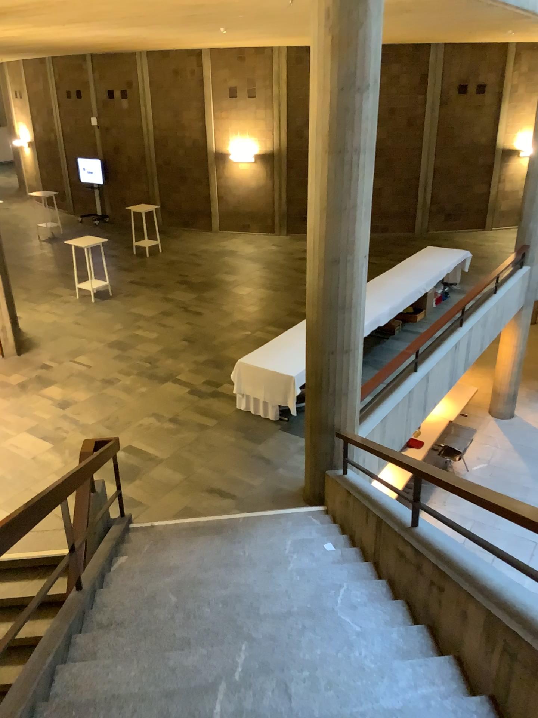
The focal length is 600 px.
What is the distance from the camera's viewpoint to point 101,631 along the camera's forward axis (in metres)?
3.32

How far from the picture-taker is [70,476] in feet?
11.0

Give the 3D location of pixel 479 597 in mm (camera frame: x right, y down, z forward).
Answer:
(917, 1068, 2592)

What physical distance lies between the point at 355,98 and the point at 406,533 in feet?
10.3

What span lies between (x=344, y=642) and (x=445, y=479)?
1.02 meters

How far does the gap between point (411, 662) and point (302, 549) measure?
1796 mm

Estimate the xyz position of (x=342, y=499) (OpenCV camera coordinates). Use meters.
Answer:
(0.60, 1.20, 4.84)

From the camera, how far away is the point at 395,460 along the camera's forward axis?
11.2 ft

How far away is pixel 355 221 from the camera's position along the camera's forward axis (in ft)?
15.6

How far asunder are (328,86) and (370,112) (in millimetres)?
388

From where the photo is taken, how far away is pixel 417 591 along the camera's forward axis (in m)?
3.30

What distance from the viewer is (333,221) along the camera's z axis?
4.79 m

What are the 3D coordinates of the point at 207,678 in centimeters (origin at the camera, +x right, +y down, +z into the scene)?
(-28, 151, 276)

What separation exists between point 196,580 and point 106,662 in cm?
115

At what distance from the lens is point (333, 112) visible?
4516 millimetres

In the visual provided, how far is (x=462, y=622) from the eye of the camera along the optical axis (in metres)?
2.72

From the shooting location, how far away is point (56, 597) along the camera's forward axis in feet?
11.4
